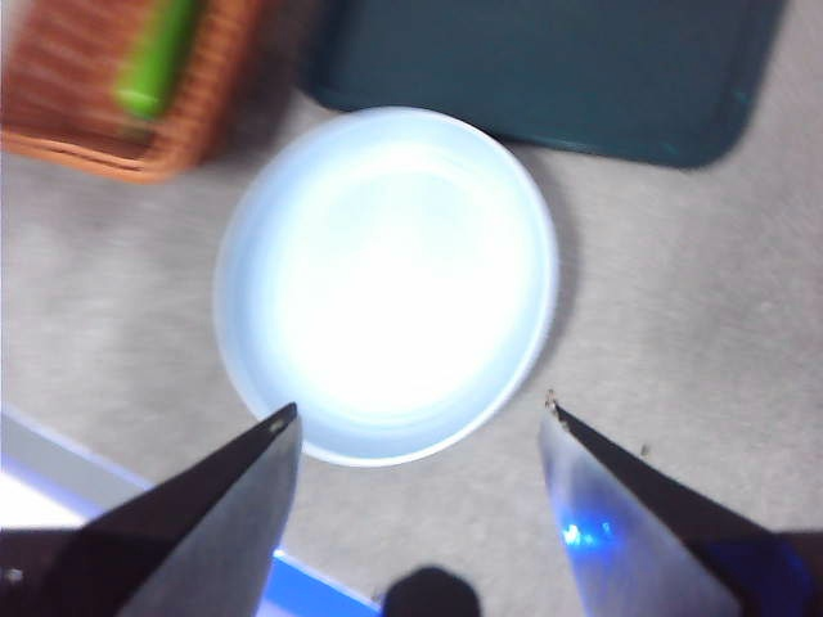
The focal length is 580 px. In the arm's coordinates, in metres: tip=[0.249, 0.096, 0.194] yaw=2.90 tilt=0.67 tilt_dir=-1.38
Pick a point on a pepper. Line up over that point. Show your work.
Pepper: at (158, 58)
Where the gripper would land: (529, 433)
Gap right in the picture ≈ -0.226 m
Gap up in the picture ≈ 0.237 m
Picture right, in the arm's axes = (cos(yaw), sin(yaw)) = (cos(2.90), sin(2.90)) = (-0.971, 0.239)
Picture up, in the arm's axes = (-sin(yaw), cos(yaw)) = (-0.239, -0.971)
Move = gap right × picture right + gap up × picture up = -0.226 × (-0.971, 0.239) + 0.237 × (-0.239, -0.971) = (0.163, -0.284) m
Goal = tip + move = (0.249, 0.096) + (0.163, -0.284) = (0.412, -0.188) m
Length of the move = √(0.163² + (-0.284)²) = 0.327 m
Lined up already (within 0.02 m)? 0.327 ≥ 0.02, so no
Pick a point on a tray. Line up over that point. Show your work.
Tray: at (553, 71)
Where the gripper would land: (529, 433)
Gap right in the picture ≈ 0.021 m
Gap up in the picture ≈ 0.198 m
Picture right, in the arm's axes = (cos(yaw), sin(yaw)) = (cos(2.90), sin(2.90)) = (-0.971, 0.239)
Picture up, in the arm's axes = (-sin(yaw), cos(yaw)) = (-0.239, -0.971)
Move = gap right × picture right + gap up × picture up = 0.021 × (-0.971, 0.239) + 0.198 × (-0.239, -0.971) = (-0.068, -0.187) m
Goal = tip + move = (0.249, 0.096) + (-0.068, -0.187) = (0.181, -0.091) m
Length of the move = √((-0.068)² + (-0.187)²) = 0.199 m
Lined up already (within 0.02 m)? 0.199 ≥ 0.02, so no
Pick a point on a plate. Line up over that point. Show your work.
Plate: at (387, 284)
Where the gripper would land: (529, 433)
Gap right in the picture ≈ -0.080 m
Gap up in the picture ≈ 0.084 m
Picture right, in the arm's axes = (cos(yaw), sin(yaw)) = (cos(2.90), sin(2.90)) = (-0.971, 0.239)
Picture up, in the arm's axes = (-sin(yaw), cos(yaw)) = (-0.239, -0.971)
Move = gap right × picture right + gap up × picture up = -0.080 × (-0.971, 0.239) + 0.084 × (-0.239, -0.971) = (0.058, -0.101) m
Goal = tip + move = (0.249, 0.096) + (0.058, -0.101) = (0.307, -0.005) m
Length of the move = √(0.058² + (-0.101)²) = 0.116 m
Lined up already (within 0.02 m)? 0.116 ≥ 0.02, so no
